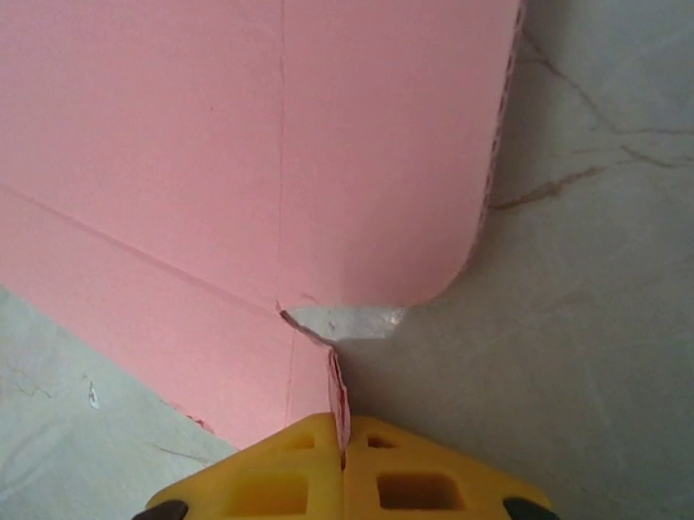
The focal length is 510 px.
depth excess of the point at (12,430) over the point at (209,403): 110 mm
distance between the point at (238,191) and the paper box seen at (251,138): 11 mm
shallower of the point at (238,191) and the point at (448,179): the point at (448,179)
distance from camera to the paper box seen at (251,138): 87 mm
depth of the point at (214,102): 90 mm
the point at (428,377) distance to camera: 83 mm
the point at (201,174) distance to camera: 98 mm
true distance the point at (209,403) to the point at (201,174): 58 mm
